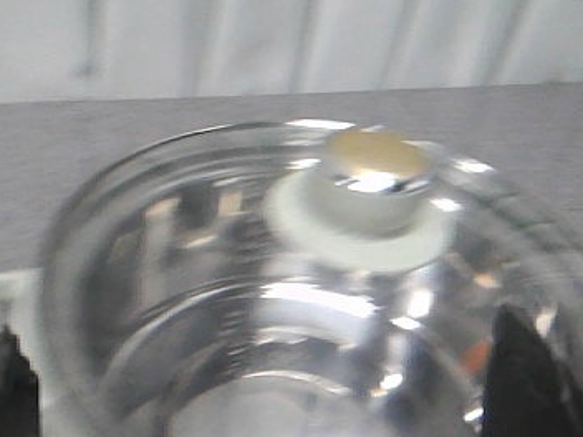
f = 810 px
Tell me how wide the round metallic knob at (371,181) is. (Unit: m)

Something like 0.039 meters.

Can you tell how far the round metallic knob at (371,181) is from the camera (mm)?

The camera is 284 millimeters from the round metallic knob at (371,181).

